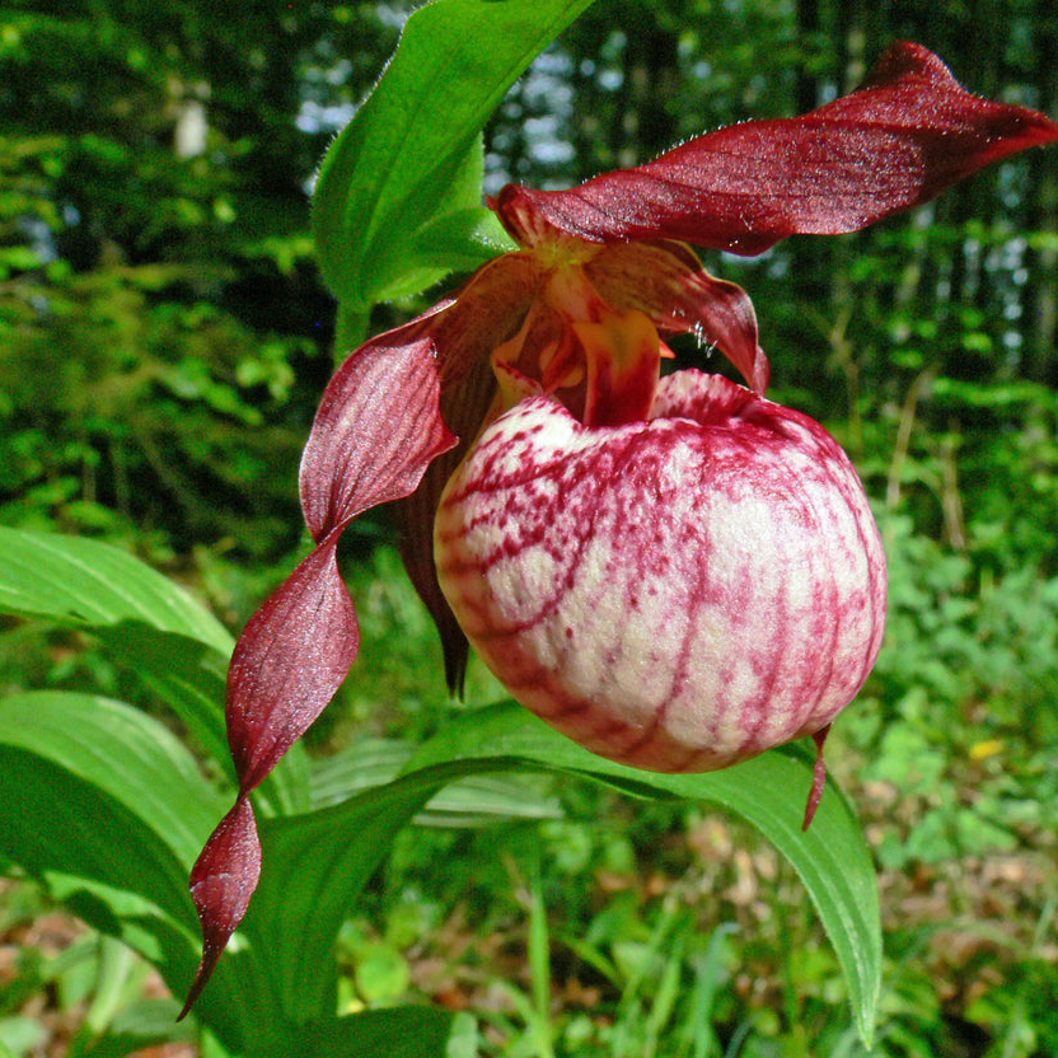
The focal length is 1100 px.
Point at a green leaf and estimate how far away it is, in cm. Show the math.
Pixel: (519, 740)
Edge pixels: (267, 860), (862, 837)
Apparent size = √((862 − 267)² + (860 − 837)²) = 595 px
Actual size ≈ 7.3 cm
Distance = focal length × actual size / apparent size = 1100 × 7.3 / 595 = 13.5 cm
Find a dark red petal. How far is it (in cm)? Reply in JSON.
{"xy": [803, 167], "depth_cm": 11.2}
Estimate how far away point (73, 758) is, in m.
0.154
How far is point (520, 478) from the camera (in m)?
0.118
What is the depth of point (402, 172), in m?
0.114
